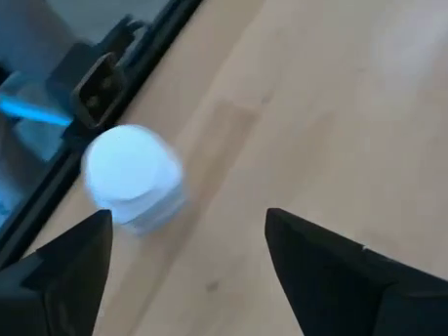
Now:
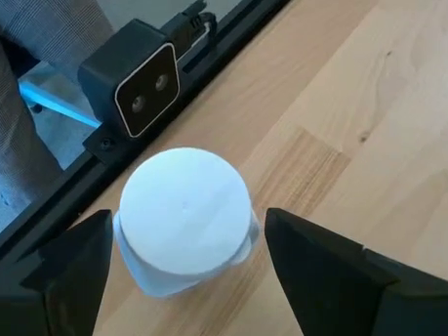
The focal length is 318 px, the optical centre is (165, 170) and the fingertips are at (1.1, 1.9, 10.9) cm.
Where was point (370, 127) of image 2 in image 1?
[270, 90]
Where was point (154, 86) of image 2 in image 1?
[102, 87]
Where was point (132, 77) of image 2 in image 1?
[86, 82]
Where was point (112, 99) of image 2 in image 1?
[75, 100]
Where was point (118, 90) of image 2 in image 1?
[79, 93]
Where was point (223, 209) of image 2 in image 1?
[154, 167]
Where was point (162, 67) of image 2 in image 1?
[104, 72]
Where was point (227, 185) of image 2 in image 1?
[152, 150]
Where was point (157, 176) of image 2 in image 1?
[108, 151]
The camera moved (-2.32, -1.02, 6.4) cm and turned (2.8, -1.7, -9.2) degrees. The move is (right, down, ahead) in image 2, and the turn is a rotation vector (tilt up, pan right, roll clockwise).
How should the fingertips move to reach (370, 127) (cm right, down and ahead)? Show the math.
In image 1: (270, 90)
Lens distortion: small
Without the rotation = (270, 90) rotated by (-2.8, 1.7, 9.2) degrees = (290, 124)
Parallax in x = 290 - 370 = -80 px
Pixels from centre = 290 - 165 = 125 px
Depth = (focal length * move right - pixels from centre * move ahead) / parallax = (318 * (-2.32) - 125 * 6.4) / (-80) = (-737.76 - 800) / (-80) = -1537.76 / (-80) = 19.2 cm
Right of the camera ≈ 12.6 cm
Down from the camera ≈ -2.7 cm
From the fingertips = (right, down, depth) - fingertips = (12.6, -2.7, 19.2) - (1.1, 1.9, 10.9) = (11.5, -4.6, 8.3) cm
Would the fingertips close on that exact spot? no
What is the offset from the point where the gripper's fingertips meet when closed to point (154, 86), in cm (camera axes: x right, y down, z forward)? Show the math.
In image 1: (102, 87)
Lens distortion: small
Without the rotation = (102, 87) rotated by (-2.8, 1.7, 9.2) degrees = (125, 96)
Parallax in x = 125 - 154 = -29 px
Pixels from centre = 125 - 165 = -40 px
Depth = (focal length * move right - pixels from centre * move ahead) / parallax = (318 * (-2.32) - (-40) * 6.4) / (-29) = (-737.76 - (-256)) / (-29) = -481.76 / (-29) = 16.6 cm
Right of the camera = (x - centre x) * depth / focal length = (154 - 165) * 16.6 / 318 = -0.6 cm
Down from the camera = (y - centre y) * depth / focal length = (86 - 170) * 16.6 / 318 = -4.4 cm
From the fingertips = (right, down, depth) - fingertips = (-0.6, -4.4, 16.6) - (1.1, 1.9, 10.9) = (-1.7, -6.3, 5.7) cm
Would the fingertips close on that exact spot? no
